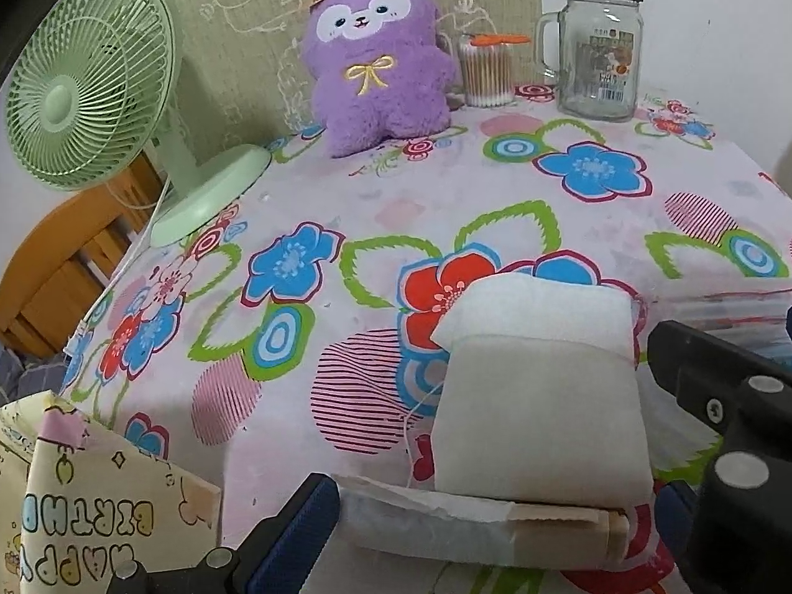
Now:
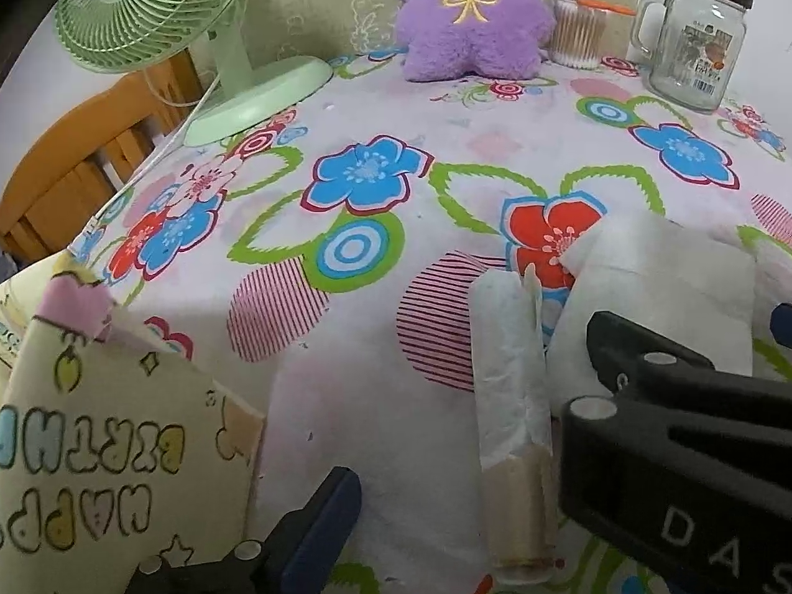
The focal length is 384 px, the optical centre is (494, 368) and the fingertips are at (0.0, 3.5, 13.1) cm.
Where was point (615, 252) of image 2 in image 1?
[483, 317]
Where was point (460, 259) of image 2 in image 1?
[359, 337]
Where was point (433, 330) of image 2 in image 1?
[340, 404]
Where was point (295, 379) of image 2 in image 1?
[240, 457]
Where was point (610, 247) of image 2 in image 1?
[478, 312]
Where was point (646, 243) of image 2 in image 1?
[513, 301]
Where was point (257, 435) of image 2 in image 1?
[216, 504]
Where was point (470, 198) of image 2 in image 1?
[372, 273]
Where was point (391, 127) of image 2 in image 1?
[313, 211]
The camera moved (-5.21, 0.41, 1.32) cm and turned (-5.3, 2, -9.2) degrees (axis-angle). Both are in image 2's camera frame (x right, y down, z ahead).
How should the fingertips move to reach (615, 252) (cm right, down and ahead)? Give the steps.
Match in image 1: (483, 317)
Lens distortion: small
Without the rotation = (483, 317) rotated by (5.3, -2, 9.2) degrees = (481, 278)
Parallax in x = 481 - 615 = -134 px
Pixels from centre = 481 - 494 = -13 px
Depth = (focal length * move right - pixels from centre * move ahead) / parallax = (384 * (-5.21) - (-13) * 1.32) / (-134) = (-2000.64 - (-17.16)) / (-134) = -1983.48 / (-134) = 14.8 cm
Right of the camera ~ 5.0 cm
Down from the camera ~ -4.8 cm
Offset = (right, down, depth) - fingertips = (5.0, -4.8, 14.8) - (0.0, 3.5, 13.1) = (5.0, -8.3, 1.7) cm
Between the fingers? no
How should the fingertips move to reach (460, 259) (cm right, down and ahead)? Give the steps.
Match in image 1: (359, 337)
Lens distortion: small
Without the rotation = (359, 337) rotated by (5.3, -2, 9.2) degrees = (352, 277)
Parallax in x = 352 - 460 = -108 px
Pixels from centre = 352 - 494 = -142 px
Depth = (focal length * move right - pixels from centre * move ahead) / parallax = (384 * (-5.21) - (-142) * 1.32) / (-108) = (-2000.64 - (-187.44)) / (-108) = -1813.2 / (-108) = 16.8 cm
Right of the camera = (x - centre x) * depth / focal length = (460 - 494) * 16.8 / 384 = -1.5 cm
Down from the camera = (y - centre y) * depth / focal length = (259 - 368) * 16.8 / 384 = -4.8 cm
Offset = (right, down, depth) - fingertips = (-1.5, -4.8, 16.8) - (0.0, 3.5, 13.1) = (-1.5, -8.3, 3.7) cm
Between the fingers? no
